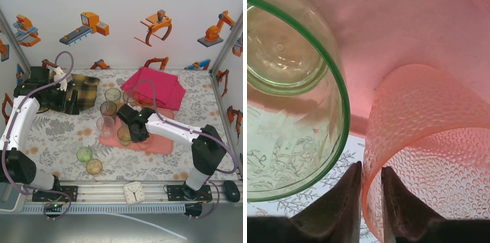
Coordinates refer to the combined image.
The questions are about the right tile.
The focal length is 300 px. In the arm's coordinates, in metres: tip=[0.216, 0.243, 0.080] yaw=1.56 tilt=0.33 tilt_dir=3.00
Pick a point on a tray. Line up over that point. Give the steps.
Tray: pixel (382, 15)
Where the gripper would land: (371, 171)
Gap right in the image: about 0.008 m
Gap up in the image: about 0.063 m
Image right, in the arm's axes = (cos(yaw), sin(yaw)) = (cos(1.56), sin(1.56)) = (0.011, 1.000)
Image up, in the arm's axes = (-sin(yaw), cos(yaw)) = (-1.000, 0.011)
Move = gap right * image right + gap up * image up = 0.008 * (0.011, 1.000) + 0.063 * (-1.000, 0.011) = (-0.063, 0.009) m
Goal = tip + move = (0.216, 0.243) + (-0.063, 0.009) = (0.153, 0.252) m
Length of the move = sqrt((-0.063)^2 + 0.009^2) = 0.064 m
Lined up before moving (within 0.02 m)? 0.064 >= 0.02, so no
